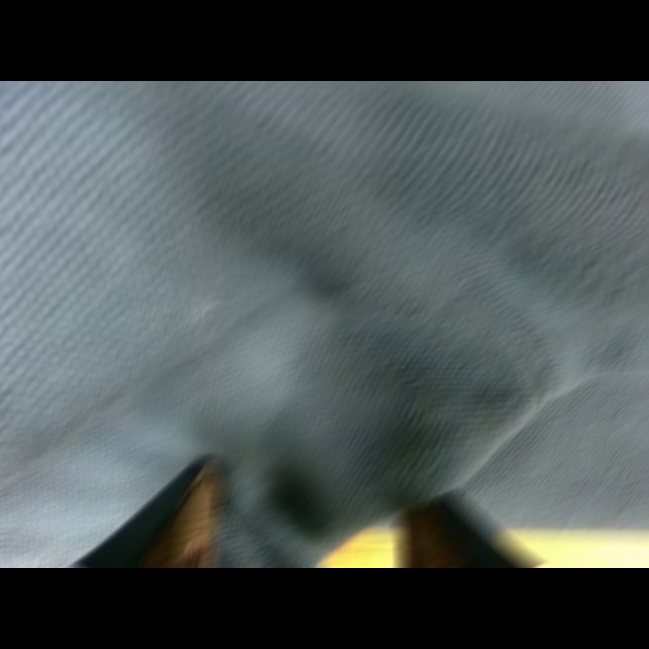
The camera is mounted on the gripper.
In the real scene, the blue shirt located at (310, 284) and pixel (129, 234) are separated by 3cm, point to point.
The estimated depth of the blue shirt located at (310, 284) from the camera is 8cm.
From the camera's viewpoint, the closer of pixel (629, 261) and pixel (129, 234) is pixel (129, 234).
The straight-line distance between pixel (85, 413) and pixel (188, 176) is 5cm.
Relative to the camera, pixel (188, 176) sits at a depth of 7cm.
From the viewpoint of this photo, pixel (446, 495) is 8cm away.
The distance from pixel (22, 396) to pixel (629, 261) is 12cm.
